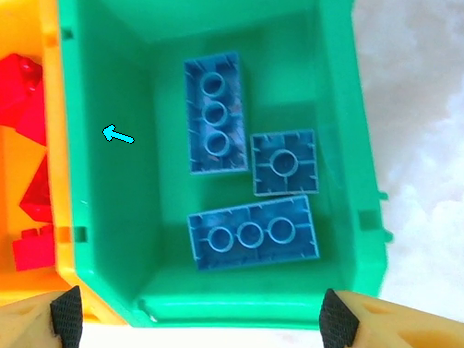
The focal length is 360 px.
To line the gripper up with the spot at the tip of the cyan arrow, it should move 4 centimetres to the left and 1 centimetre up.
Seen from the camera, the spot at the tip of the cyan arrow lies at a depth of 17 centimetres.
